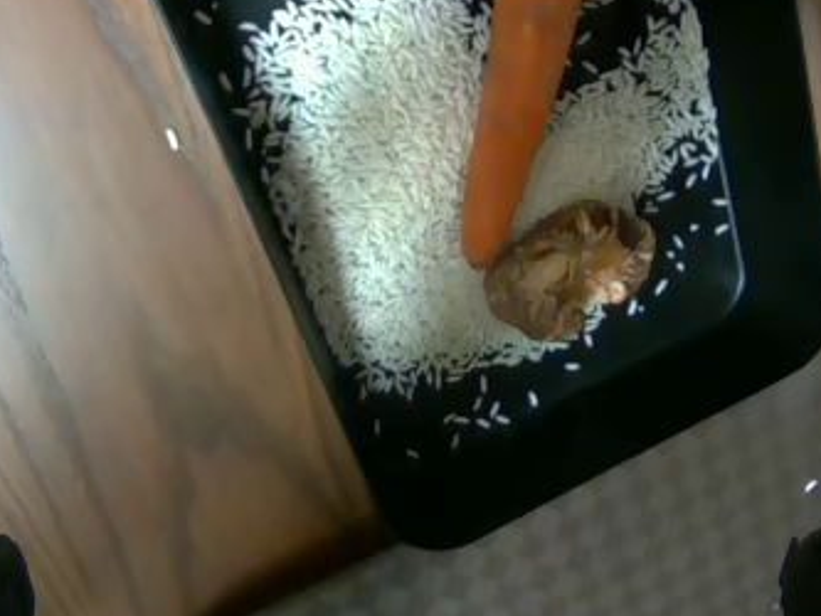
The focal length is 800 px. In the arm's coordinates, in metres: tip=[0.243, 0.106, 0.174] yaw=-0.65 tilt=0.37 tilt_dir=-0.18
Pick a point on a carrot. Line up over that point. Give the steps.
Carrot: at (528, 43)
Where the gripper would land: (224, 241)
Error right in the picture ~ 0.093 m
Error up in the picture ~ 0.063 m
Picture right, in the arm's axes = (cos(yaw), sin(yaw)) = (cos(-0.65), sin(-0.65)) = (0.796, -0.605)
Picture up, in the arm's axes = (-sin(yaw), cos(yaw)) = (0.605, 0.796)
Move = error right * picture right + error up * picture up = 0.093 * (0.796, -0.605) + 0.063 * (0.605, 0.796) = (0.112, -0.006) m
Target = tip + move = (0.243, 0.106) + (0.112, -0.006) = (0.355, 0.100) m
Distance to move = sqrt(0.112**2 + (-0.006)**2) = 0.112 m
Lined up to begin with (within 0.02 m)? 0.112 >= 0.02, so no
